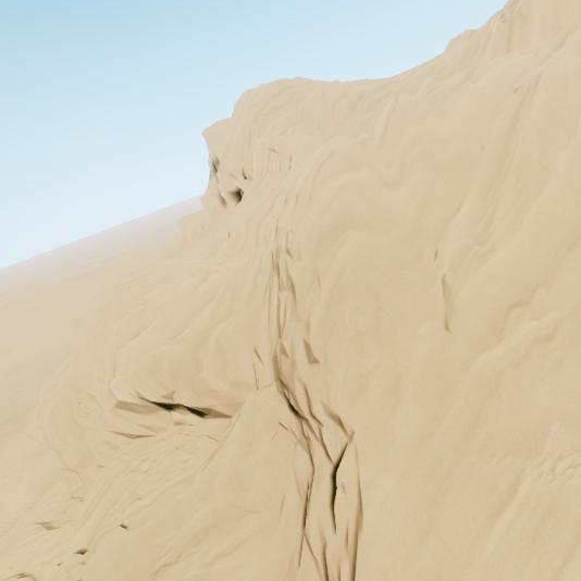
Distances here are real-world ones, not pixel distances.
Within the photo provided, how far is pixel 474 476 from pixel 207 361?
9.14 meters

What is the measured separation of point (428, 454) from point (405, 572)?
2.29 metres

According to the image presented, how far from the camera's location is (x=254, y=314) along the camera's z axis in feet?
41.2

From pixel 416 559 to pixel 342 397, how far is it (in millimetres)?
3492

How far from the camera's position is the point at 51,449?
19250 millimetres

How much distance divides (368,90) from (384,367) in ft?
50.1

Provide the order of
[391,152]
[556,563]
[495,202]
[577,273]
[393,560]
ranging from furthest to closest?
[391,152] → [495,202] → [577,273] → [393,560] → [556,563]

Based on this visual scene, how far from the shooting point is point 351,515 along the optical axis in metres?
7.88

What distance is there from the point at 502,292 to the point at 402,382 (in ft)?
11.3

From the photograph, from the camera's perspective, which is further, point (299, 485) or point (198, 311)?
point (198, 311)

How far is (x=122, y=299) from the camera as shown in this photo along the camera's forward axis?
1598 cm

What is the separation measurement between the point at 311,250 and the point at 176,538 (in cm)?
1063

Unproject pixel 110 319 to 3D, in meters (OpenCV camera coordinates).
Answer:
(-7.58, 1.24, 15.27)

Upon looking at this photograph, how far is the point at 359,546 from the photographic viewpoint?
287 inches

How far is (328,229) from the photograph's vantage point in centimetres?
906

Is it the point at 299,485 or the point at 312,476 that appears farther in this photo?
the point at 299,485

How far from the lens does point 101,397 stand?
14.9m

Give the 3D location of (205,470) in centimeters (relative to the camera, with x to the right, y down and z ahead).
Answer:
(-301, 641, 1241)

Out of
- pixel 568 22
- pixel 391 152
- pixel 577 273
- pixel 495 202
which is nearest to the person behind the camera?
pixel 577 273

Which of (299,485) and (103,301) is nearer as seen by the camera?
(299,485)

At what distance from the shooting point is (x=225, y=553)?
1117 cm

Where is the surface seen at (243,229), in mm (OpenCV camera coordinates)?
(-2207, -2909, 16885)

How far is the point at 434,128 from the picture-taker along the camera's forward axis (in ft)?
37.4
